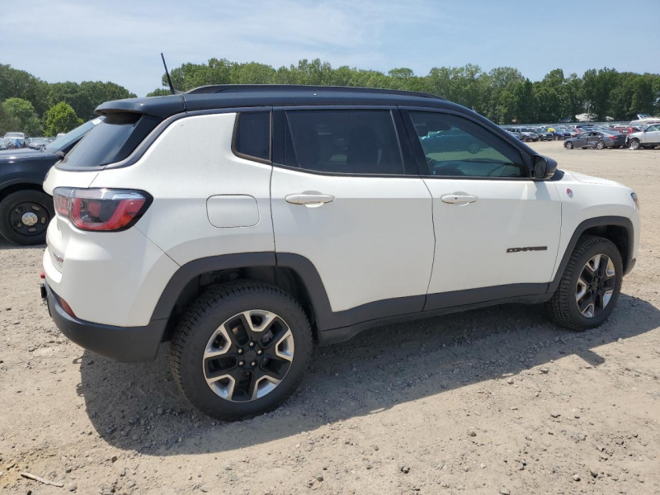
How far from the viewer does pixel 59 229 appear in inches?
120

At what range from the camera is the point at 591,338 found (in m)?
4.23

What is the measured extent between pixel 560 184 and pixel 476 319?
135 centimetres

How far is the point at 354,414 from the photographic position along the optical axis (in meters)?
3.17

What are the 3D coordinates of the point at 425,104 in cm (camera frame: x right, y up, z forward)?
(67, 100, 366)

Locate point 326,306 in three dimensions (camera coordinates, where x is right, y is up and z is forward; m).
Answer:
(-0.02, -0.36, 3.18)

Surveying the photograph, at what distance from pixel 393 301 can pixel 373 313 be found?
0.52 feet

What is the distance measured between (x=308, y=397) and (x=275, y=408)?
263 millimetres

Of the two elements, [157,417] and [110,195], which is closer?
[110,195]

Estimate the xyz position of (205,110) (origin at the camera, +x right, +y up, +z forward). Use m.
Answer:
(-0.70, 0.77, 2.94)

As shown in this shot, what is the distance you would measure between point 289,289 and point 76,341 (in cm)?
123

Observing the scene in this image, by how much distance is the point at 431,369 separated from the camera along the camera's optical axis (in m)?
3.72

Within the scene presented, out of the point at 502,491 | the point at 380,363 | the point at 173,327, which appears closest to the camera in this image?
the point at 502,491

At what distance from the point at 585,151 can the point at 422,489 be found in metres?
38.8

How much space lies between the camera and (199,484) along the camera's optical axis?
2574 millimetres

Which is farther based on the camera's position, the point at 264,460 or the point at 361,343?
the point at 361,343

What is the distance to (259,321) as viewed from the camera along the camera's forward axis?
3.04m

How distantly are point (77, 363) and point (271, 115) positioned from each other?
2.34 metres

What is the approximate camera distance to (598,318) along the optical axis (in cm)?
438

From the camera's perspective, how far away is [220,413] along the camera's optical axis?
3.01m

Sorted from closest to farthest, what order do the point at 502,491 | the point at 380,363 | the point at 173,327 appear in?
the point at 502,491
the point at 173,327
the point at 380,363

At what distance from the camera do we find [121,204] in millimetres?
2621
